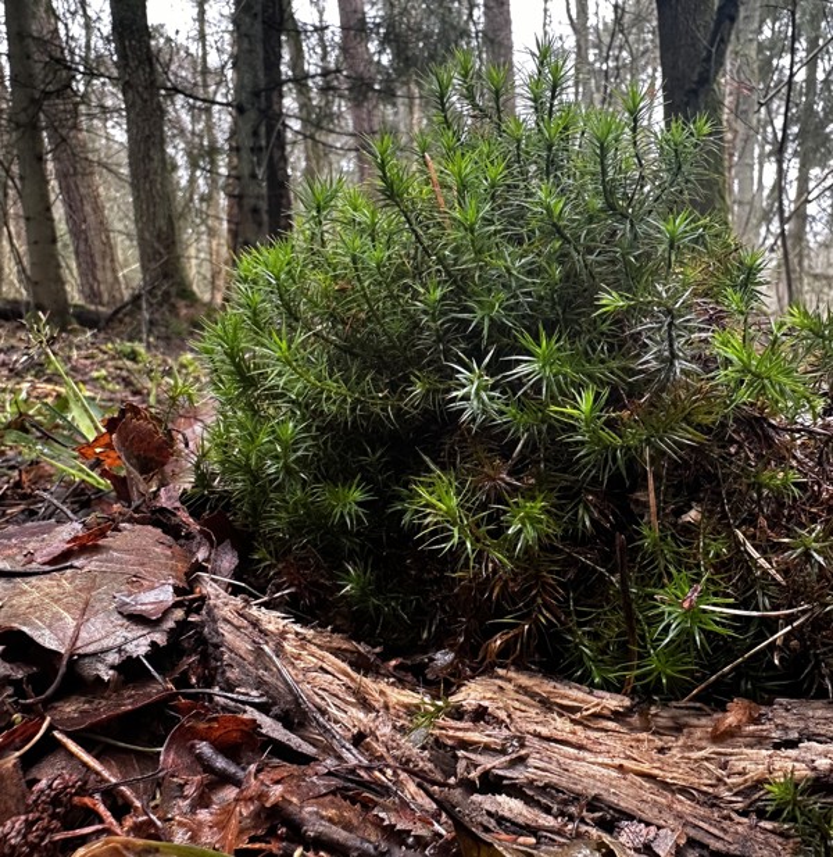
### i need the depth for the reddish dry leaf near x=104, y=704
approximately 21.9 cm

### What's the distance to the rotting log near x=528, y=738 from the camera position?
approximately 23.2 cm

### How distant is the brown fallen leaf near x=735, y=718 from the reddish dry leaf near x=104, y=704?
approximately 15.1 cm

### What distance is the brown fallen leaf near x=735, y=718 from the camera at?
approximately 23.7 cm

